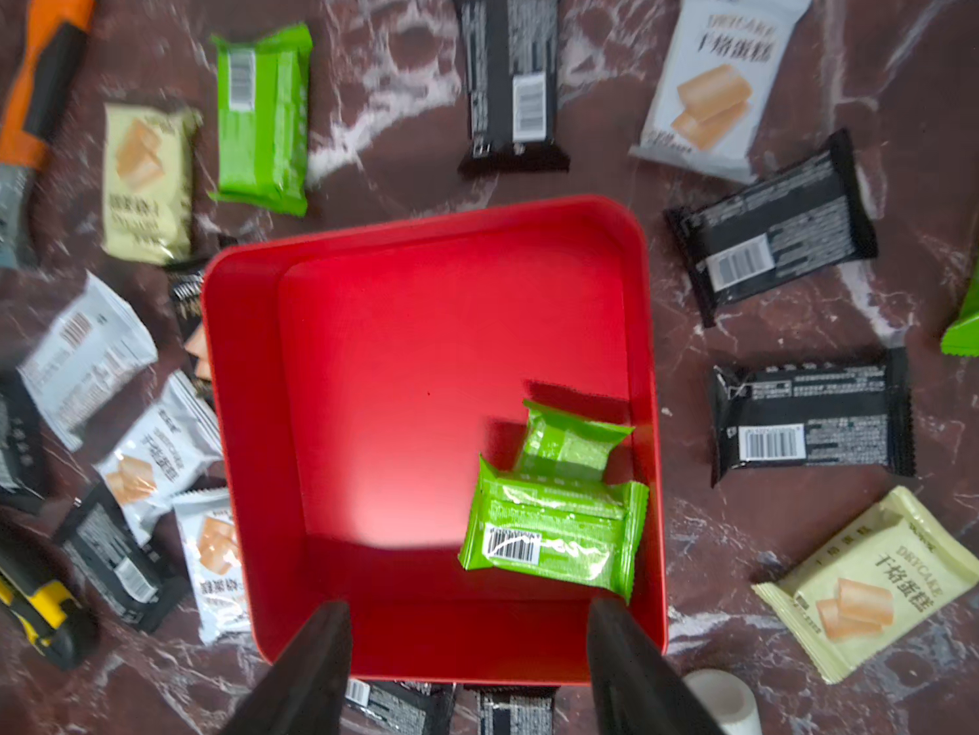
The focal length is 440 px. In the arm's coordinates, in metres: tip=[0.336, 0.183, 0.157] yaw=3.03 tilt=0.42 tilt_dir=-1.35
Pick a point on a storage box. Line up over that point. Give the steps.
Storage box: pixel (242, 460)
Where the gripper would land: (503, 469)
Error right in the picture ~ -0.121 m
Error up in the picture ~ 0.004 m
Picture right, in the arm's axes = (cos(yaw), sin(yaw)) = (cos(3.03), sin(3.03)) = (-0.994, 0.111)
Picture up, in the arm's axes = (-sin(yaw), cos(yaw)) = (-0.111, -0.994)
Move = error right * picture right + error up * picture up = -0.121 * (-0.994, 0.111) + 0.004 * (-0.111, -0.994) = (0.120, -0.017) m
Goal = tip + move = (0.336, 0.183) + (0.120, -0.017) = (0.456, 0.166) m
Length of the move = sqrt(0.120**2 + (-0.017)**2) = 0.121 m
Already lined up (within 0.02 m)? 0.121 >= 0.02, so no
